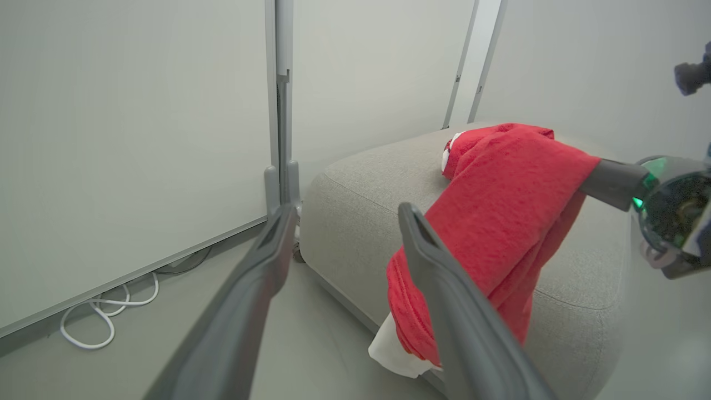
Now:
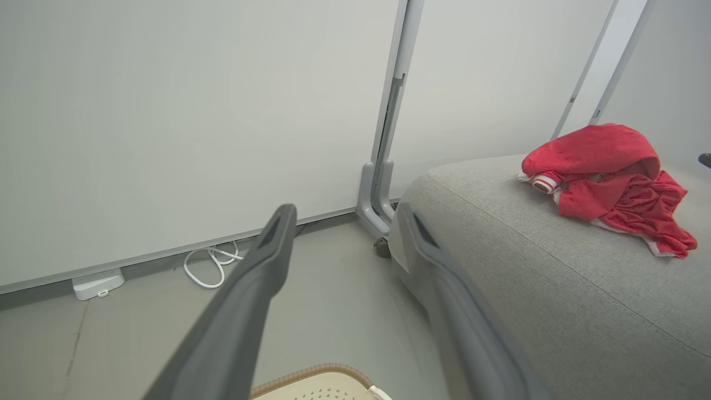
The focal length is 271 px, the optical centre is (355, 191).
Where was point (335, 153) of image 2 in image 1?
[226, 163]
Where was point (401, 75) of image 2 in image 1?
[285, 71]
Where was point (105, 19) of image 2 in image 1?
out of view
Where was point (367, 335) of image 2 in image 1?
[291, 350]
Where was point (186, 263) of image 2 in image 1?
[64, 325]
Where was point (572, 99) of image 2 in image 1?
[457, 78]
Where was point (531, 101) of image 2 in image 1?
[423, 85]
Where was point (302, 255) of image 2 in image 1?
[213, 280]
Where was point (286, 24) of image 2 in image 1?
[124, 25]
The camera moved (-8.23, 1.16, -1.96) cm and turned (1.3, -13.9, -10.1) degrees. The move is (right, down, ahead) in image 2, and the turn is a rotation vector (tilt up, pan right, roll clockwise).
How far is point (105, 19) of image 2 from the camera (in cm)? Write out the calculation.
Match in image 1: out of view, so can't triangulate
Estimated depth ≈ 39.8 cm
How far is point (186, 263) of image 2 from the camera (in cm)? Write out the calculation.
Match in image 1: (64, 325)
Lens distortion: too large to triangulate
Estimated depth ≈ 70.1 cm
